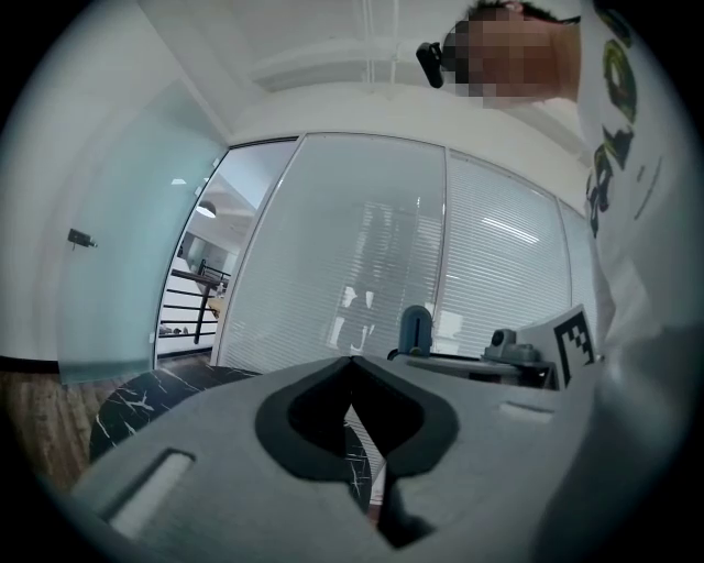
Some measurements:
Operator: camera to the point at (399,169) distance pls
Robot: about 930 millimeters
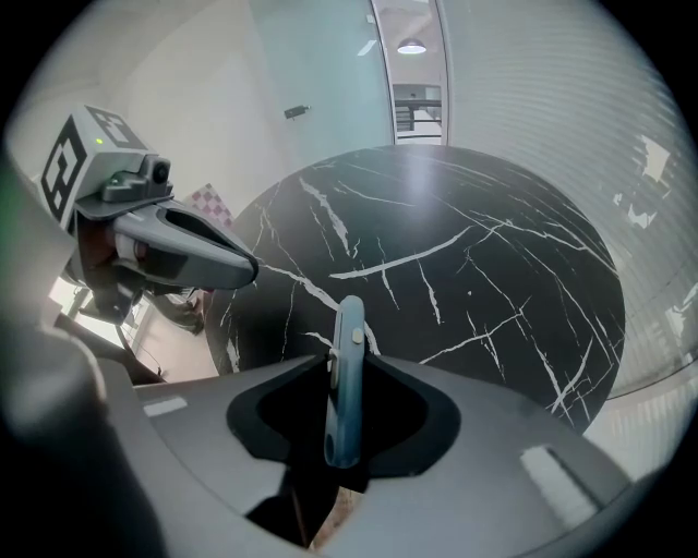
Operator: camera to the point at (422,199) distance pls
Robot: about 229 millimeters
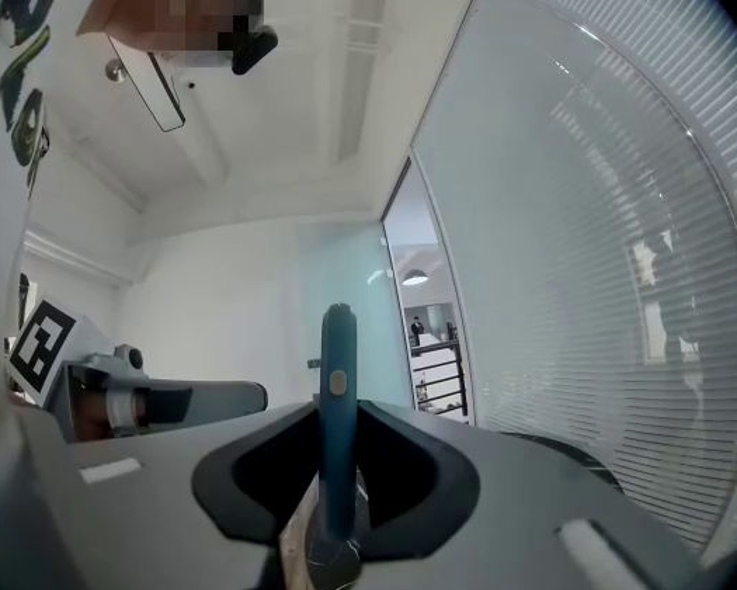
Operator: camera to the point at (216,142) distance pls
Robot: about 1737 millimeters
